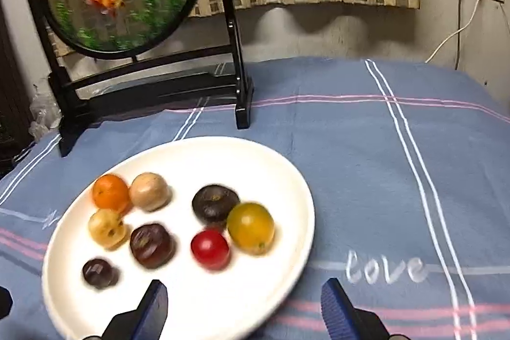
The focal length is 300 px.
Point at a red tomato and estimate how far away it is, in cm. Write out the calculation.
Location: (211, 252)
Opposite edges: (201, 232), (221, 269)
Apparent span = √((221 - 201)² + (269 - 232)²) = 42 px
Actual span ≈ 3.3 cm
Distance = focal length · actual span / apparent span = 300 · 3.3 / 42 = 23.6 cm
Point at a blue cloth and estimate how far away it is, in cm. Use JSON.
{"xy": [425, 166], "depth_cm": 27.8}
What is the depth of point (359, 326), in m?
0.085
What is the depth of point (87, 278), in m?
0.228
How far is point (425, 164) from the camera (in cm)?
27.9
